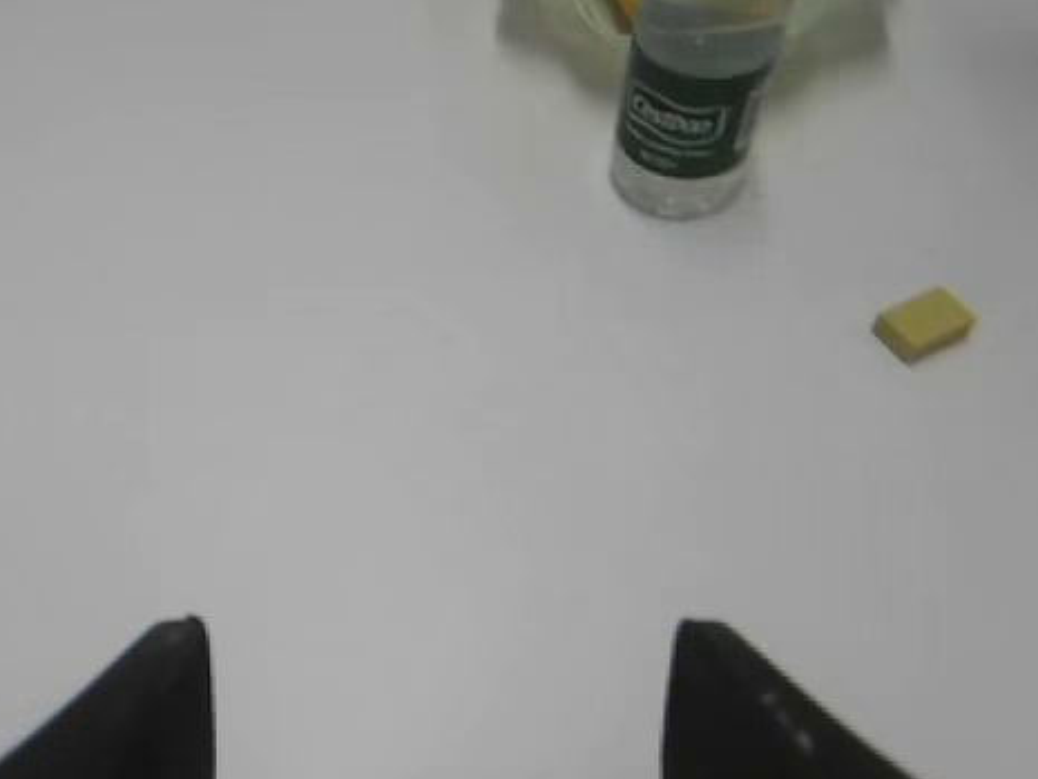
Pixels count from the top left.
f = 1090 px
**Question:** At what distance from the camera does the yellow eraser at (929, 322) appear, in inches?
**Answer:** 16.9 inches

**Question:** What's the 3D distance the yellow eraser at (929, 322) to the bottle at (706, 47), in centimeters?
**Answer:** 13.7 centimeters

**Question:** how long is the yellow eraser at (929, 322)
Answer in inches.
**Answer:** 1.3 inches

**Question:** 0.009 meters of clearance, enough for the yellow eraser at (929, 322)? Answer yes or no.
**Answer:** no

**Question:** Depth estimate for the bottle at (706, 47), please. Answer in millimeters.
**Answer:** 415 millimeters

